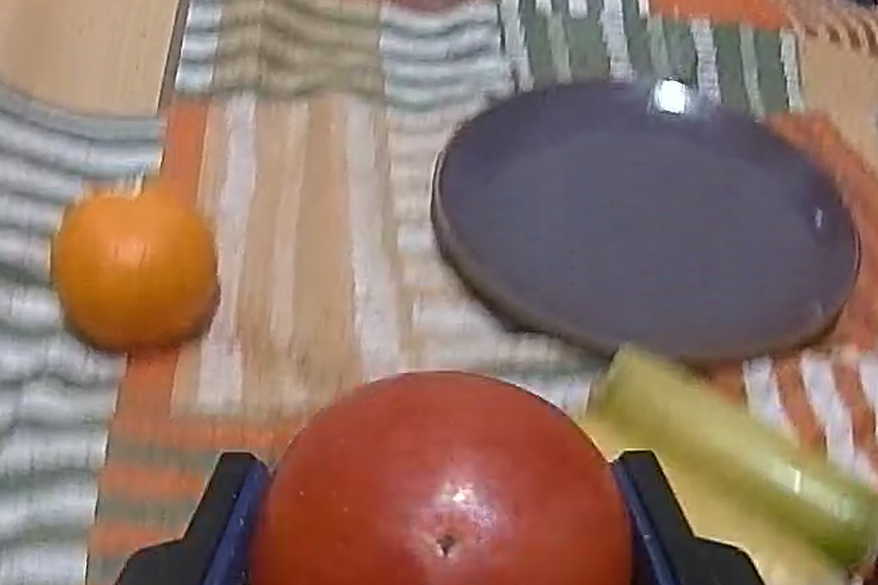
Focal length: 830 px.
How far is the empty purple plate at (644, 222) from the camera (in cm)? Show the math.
Actual span ≈ 19.2 cm
Edge pixels: (438, 168), (855, 287)
Span in the image = √((855 - 438)² + (287 - 168)²) = 434 px
Distance from the camera = focal length · actual span / span in the image = 830 · 19.2 / 434 = 36.7 cm
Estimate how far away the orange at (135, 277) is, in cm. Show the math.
Actual span ≈ 6.2 cm
Edge pixels: (121, 192), (148, 352)
Span in the image = √((148 - 121)² + (352 - 192)²) = 162 px
Distance from the camera = focal length · actual span / span in the image = 830 · 6.2 / 162 = 31.8 cm
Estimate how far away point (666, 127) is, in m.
0.42
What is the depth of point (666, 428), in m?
0.26
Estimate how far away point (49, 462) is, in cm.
25.2
